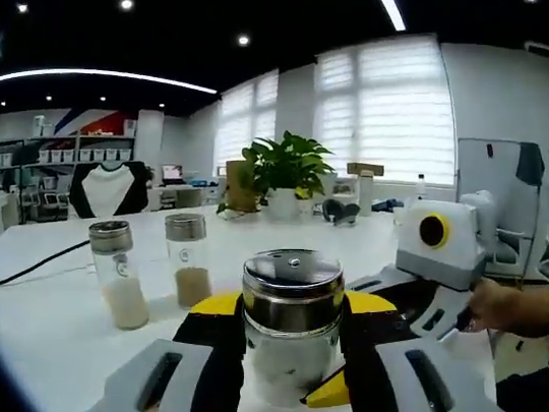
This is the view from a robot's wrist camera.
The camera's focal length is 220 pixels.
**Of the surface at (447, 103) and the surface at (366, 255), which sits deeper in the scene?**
The surface at (447, 103), by depth.

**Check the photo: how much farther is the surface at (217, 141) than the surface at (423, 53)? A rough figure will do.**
The gap is 2.7 meters.

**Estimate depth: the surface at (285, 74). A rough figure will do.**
Estimated at 2.8 meters.

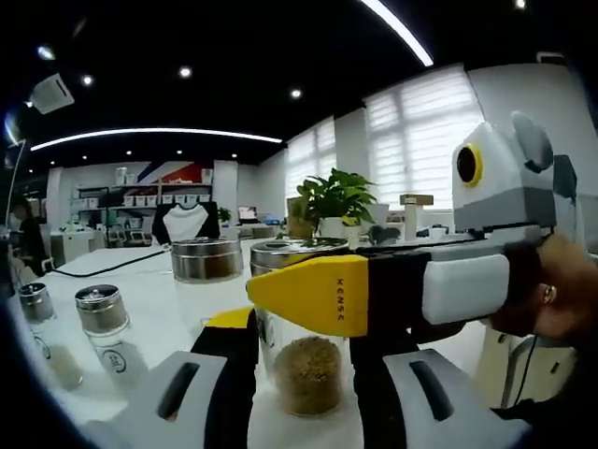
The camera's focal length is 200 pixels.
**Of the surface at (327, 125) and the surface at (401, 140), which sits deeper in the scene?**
The surface at (327, 125), by depth.

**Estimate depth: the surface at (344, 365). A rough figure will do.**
Estimated at 0.1 meters.

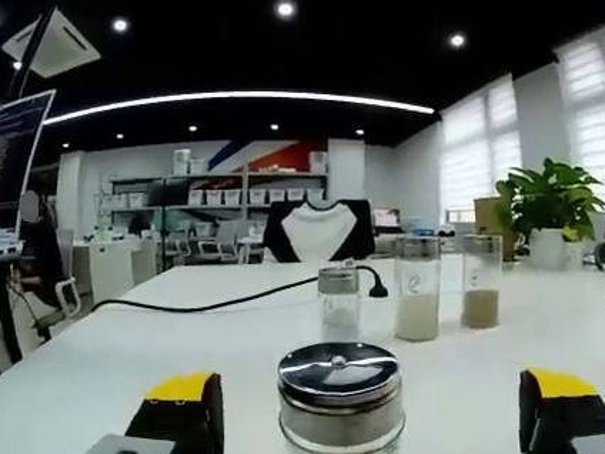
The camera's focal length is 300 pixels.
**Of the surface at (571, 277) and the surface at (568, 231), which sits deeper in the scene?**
The surface at (568, 231), by depth.

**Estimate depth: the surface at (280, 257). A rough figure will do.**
Estimated at 1.2 meters.

